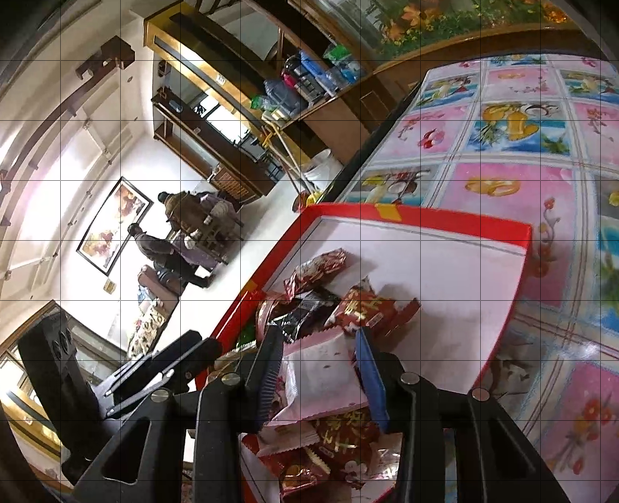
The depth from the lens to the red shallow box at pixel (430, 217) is 168 millimetres.
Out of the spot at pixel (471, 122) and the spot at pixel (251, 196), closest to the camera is the spot at pixel (471, 122).
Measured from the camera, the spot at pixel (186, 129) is 3039 millimetres away.
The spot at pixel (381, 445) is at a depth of 96 millimetres.
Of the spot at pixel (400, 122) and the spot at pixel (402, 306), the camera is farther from the spot at pixel (400, 122).
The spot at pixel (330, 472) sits 93 millimetres from the camera.
